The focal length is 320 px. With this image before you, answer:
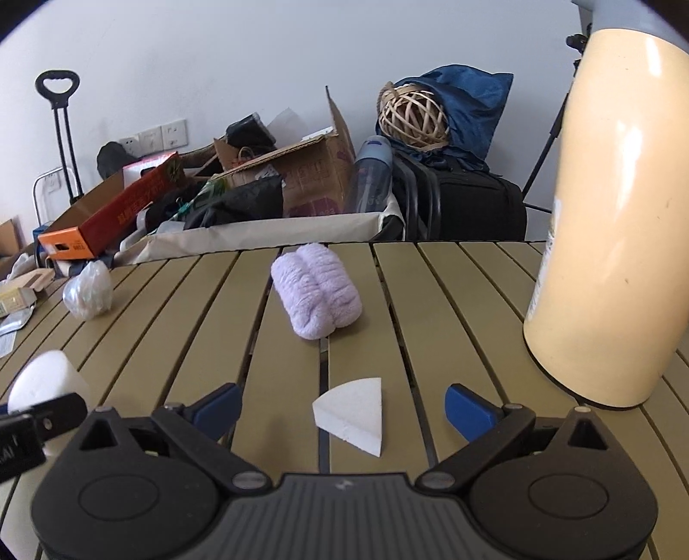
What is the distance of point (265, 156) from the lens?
0.495m

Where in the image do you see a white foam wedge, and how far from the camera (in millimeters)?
[353,413], 166 millimeters

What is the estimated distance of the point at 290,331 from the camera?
26.6cm

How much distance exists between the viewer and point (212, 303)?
1.049ft

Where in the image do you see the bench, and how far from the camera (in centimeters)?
(451, 302), 29.4 centimeters

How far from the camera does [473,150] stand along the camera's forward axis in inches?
26.64

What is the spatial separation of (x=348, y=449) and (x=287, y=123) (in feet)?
2.540

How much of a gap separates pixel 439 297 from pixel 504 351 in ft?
0.296

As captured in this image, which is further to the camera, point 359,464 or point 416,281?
point 416,281

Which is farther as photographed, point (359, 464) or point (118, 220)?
point (118, 220)

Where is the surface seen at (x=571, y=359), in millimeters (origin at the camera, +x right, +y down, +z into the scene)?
(153, 33, 176)

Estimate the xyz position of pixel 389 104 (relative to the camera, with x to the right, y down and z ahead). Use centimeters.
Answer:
(11.2, -52.8, 69.5)

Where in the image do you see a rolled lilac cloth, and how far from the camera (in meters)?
[316,295], 0.221 meters

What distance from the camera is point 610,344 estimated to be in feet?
0.487

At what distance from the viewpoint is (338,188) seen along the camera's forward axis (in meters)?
0.535

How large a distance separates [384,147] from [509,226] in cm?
31.0

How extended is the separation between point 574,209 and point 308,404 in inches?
8.33

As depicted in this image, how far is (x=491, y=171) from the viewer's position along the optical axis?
88.6 centimetres

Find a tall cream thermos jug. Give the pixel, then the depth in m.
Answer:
(612, 241), 0.132 m

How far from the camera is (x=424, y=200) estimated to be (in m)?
0.404

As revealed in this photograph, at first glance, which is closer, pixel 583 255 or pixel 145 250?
pixel 583 255
